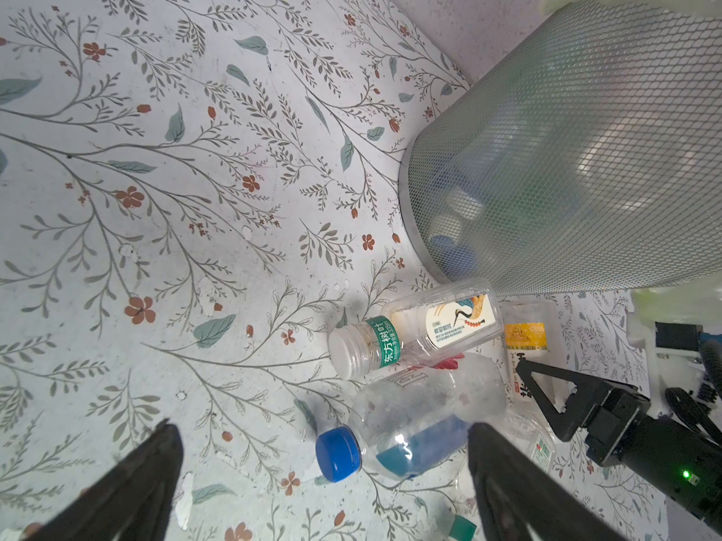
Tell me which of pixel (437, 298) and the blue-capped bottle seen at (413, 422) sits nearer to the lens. the blue-capped bottle seen at (413, 422)
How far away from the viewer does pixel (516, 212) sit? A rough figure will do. 271 mm
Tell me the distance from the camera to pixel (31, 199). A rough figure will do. 169 mm
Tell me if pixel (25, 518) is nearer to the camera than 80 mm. no
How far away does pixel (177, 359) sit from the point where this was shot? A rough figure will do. 200 mm
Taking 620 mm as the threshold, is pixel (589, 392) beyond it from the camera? no
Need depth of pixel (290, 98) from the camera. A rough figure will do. 293 mm
